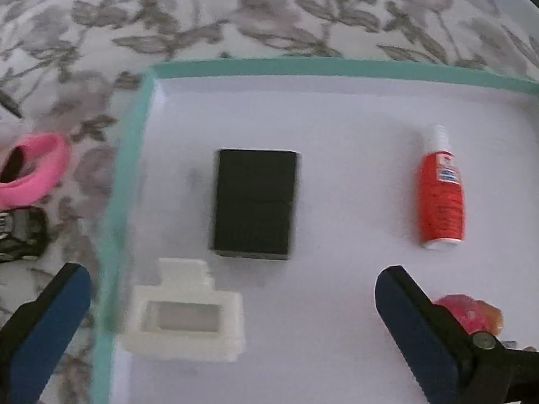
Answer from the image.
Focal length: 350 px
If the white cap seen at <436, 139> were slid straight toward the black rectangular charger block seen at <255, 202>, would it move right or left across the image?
left
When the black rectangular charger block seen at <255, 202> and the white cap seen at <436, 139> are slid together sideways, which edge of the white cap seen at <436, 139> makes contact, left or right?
left
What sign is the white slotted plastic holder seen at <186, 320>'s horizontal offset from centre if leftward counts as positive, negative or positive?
positive
